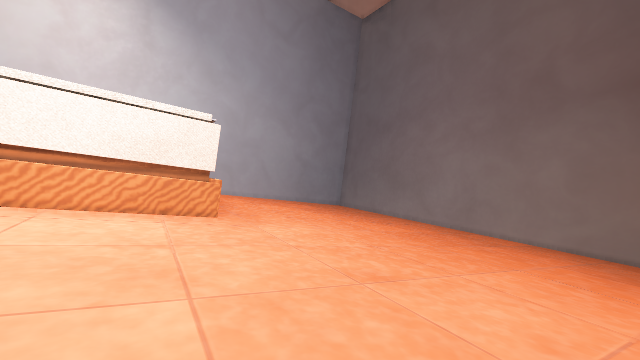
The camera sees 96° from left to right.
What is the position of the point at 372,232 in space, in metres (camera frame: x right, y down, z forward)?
(0.314, 0.314, 1.725)

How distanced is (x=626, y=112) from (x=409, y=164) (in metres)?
1.70

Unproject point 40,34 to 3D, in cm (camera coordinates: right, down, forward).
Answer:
(-242.3, -126.1, 250.4)

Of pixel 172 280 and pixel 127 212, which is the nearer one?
pixel 172 280

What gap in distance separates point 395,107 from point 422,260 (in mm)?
2733

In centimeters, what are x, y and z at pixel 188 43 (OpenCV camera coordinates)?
(-141.5, -146.9, 310.8)

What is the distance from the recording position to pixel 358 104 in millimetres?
4144

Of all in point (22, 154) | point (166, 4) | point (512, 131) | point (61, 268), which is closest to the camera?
point (61, 268)

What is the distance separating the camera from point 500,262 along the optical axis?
4.173 feet

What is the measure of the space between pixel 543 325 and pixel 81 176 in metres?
1.64

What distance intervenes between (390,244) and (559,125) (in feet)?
5.61

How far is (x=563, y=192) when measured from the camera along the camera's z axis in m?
2.02

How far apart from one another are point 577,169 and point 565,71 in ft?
2.38

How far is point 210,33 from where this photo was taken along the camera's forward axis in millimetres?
3219

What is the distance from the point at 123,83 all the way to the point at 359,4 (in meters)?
3.10

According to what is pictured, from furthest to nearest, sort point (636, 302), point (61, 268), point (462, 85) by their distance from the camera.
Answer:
point (462, 85) → point (636, 302) → point (61, 268)

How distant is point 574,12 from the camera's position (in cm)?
209.0

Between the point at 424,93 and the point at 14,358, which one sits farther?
the point at 424,93

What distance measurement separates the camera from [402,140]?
334.7cm

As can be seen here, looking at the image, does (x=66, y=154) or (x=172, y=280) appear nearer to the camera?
(x=172, y=280)

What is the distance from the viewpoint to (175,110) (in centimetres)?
145.4

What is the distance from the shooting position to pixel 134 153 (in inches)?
52.97

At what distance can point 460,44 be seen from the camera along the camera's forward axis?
2.85 m
